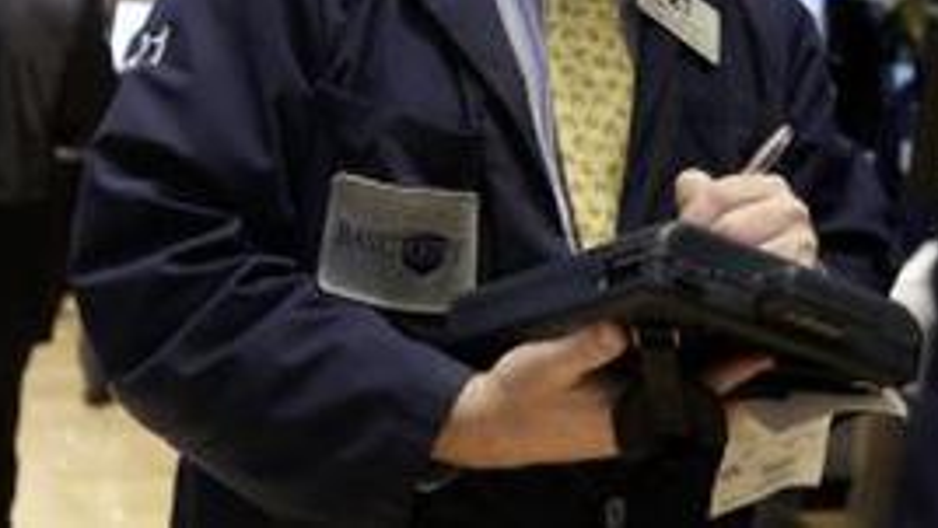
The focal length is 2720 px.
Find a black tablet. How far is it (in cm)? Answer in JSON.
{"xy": [698, 309], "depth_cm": 164.7}
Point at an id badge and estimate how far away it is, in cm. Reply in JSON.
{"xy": [397, 246], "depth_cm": 183.9}
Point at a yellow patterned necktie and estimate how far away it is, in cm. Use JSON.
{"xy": [586, 71], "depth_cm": 196.7}
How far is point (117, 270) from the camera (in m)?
1.783
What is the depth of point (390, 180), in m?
1.846
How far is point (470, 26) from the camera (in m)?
1.889
